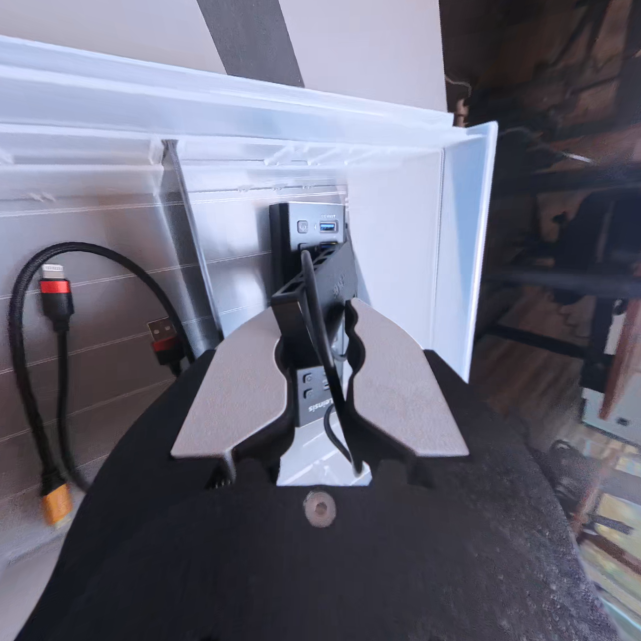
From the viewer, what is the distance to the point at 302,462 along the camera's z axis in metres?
0.25

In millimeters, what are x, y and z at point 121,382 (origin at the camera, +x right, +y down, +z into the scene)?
(-119, 37, 160)

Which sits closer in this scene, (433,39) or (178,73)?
(178,73)

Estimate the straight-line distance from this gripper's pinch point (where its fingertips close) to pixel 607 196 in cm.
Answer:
161.0

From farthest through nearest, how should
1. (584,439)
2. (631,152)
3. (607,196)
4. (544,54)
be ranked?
(584,439), (544,54), (607,196), (631,152)

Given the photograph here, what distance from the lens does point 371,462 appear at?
73 mm

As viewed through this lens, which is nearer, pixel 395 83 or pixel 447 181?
pixel 447 181

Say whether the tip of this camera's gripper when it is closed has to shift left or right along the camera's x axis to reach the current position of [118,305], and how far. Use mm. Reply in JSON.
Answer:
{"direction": "left", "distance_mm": 112}

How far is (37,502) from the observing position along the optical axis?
15.3 cm

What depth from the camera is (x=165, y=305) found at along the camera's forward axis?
0.513 feet

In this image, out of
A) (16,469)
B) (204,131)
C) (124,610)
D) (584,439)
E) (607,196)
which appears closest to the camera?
(124,610)

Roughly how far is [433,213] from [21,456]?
270mm

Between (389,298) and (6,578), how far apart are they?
0.985 ft

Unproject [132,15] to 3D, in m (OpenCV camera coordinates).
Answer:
(-0.087, -0.141, 0.124)

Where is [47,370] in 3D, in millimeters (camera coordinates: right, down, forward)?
(-142, 26, 140)

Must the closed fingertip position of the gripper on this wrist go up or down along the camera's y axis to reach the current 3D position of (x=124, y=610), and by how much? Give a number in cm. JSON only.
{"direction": "down", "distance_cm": 5.0}

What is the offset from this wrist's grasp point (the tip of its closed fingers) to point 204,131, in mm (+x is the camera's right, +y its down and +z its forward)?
(-36, -50, -61)

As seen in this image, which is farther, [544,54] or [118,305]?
[544,54]

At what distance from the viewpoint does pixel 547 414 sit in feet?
11.78

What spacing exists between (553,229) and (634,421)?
475.0cm

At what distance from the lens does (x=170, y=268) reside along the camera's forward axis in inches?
6.24

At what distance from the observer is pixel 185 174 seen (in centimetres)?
15.2

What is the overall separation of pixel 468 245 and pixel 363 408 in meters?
0.13

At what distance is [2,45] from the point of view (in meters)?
0.05

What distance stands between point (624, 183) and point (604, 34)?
1.29m

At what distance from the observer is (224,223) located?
170 mm

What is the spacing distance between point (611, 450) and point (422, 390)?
3.27 meters
